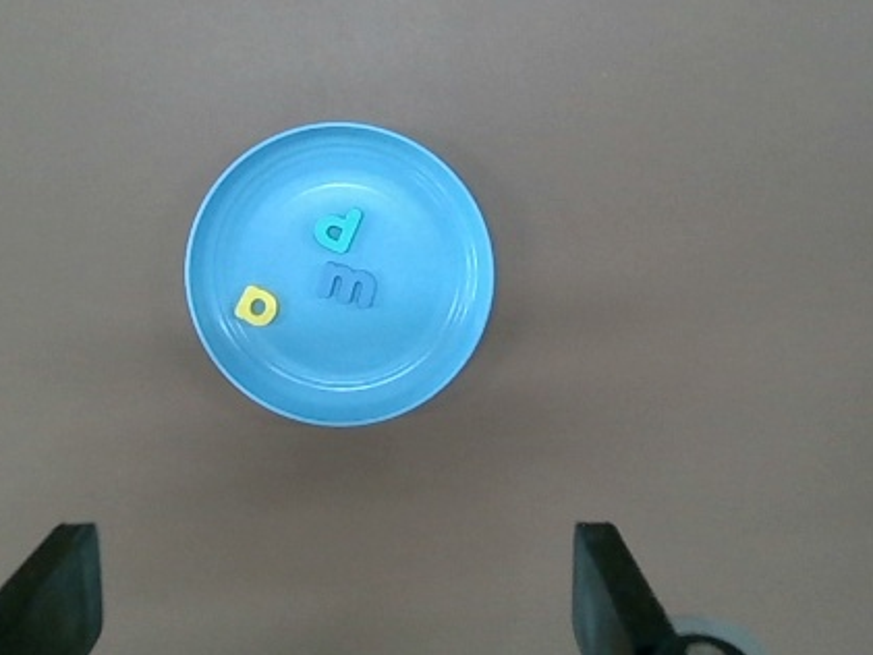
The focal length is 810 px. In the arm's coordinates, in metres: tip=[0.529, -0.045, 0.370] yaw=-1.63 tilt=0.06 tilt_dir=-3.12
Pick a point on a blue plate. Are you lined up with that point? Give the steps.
Blue plate: at (339, 258)
Spot straight below the gripper: (372, 248)
Gap right in the picture ≈ -0.022 m
Gap up in the picture ≈ -0.005 m
Picture right, in the arm's axes = (cos(yaw), sin(yaw)) = (cos(-1.63), sin(-1.63)) = (-0.059, -0.998)
Picture up, in the arm's axes = (-sin(yaw), cos(yaw)) = (0.998, -0.059)
Move = gap right × picture right + gap up × picture up = -0.022 × (-0.059, -0.998) + (-0.005) × (0.998, -0.059) = (-0.004, 0.022) m
Target = tip + move = (0.529, -0.045) + (-0.004, 0.022) = (0.525, -0.023) m
Length of the move = √((-0.004)² + 0.022²) = 0.022 m
Lined up (within 0.02 m)? 0.022 ≥ 0.02, so no
